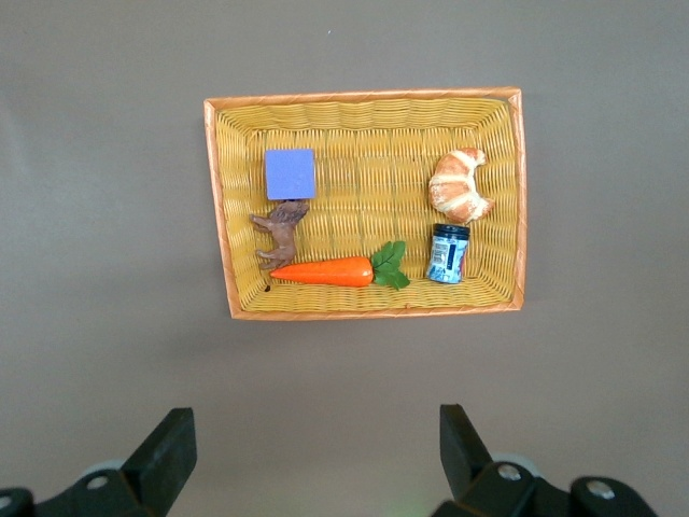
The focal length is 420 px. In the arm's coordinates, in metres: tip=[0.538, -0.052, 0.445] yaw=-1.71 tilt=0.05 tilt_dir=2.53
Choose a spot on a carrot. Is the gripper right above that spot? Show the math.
Carrot: at (352, 271)
Going straight down, the gripper lands at: (343, 252)
Gap right in the image ≈ 0.012 m
Gap up in the image ≈ -0.024 m
Image right, in the arm's axes = (cos(yaw), sin(yaw)) = (cos(-1.71), sin(-1.71)) = (-0.139, -0.990)
Image up, in the arm's axes = (-sin(yaw), cos(yaw)) = (0.990, -0.139)
Move = gap right · image right + gap up · image up = 0.012 · (-0.139, -0.990) + (-0.024) · (0.990, -0.139) = (-0.025, -0.009) m
Goal = tip + move = (0.538, -0.052) + (-0.025, -0.009) = (0.513, -0.061) m
Distance to move = √((-0.025)² + (-0.009)²) = 0.027 m
Lined up (within 0.02 m)? 0.027 ≥ 0.02, so no
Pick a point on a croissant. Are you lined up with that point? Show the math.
Croissant: at (453, 194)
Going straight down, the gripper lands at: (343, 252)
Gap right in the image ≈ 0.147 m
Gap up in the image ≈ 0.081 m
Image right, in the arm's axes = (cos(yaw), sin(yaw)) = (cos(-1.71), sin(-1.71)) = (-0.139, -0.990)
Image up, in the arm's axes = (-sin(yaw), cos(yaw)) = (0.990, -0.139)
Move = gap right · image right + gap up · image up = 0.147 · (-0.139, -0.990) + 0.081 · (0.990, -0.139) = (0.060, -0.157) m
Goal = tip + move = (0.538, -0.052) + (0.060, -0.157) = (0.598, -0.209) m
Distance to move = √(0.060² + (-0.157)²) = 0.168 m
Lined up (within 0.02 m)? 0.168 ≥ 0.02, so no
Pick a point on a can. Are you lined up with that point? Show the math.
Can: at (450, 239)
Going straight down, the gripper lands at: (343, 252)
Gap right in the image ≈ 0.145 m
Gap up in the image ≈ 0.021 m
Image right, in the arm's axes = (cos(yaw), sin(yaw)) = (cos(-1.71), sin(-1.71)) = (-0.139, -0.990)
Image up, in the arm's axes = (-sin(yaw), cos(yaw)) = (0.990, -0.139)
Move = gap right · image right + gap up · image up = 0.145 · (-0.139, -0.990) + 0.021 · (0.990, -0.139) = (0.001, -0.146) m
Goal = tip + move = (0.538, -0.052) + (0.001, -0.146) = (0.539, -0.198) m
Distance to move = √(0.001² + (-0.146)²) = 0.146 m
Lined up (within 0.02 m)? 0.146 ≥ 0.02, so no
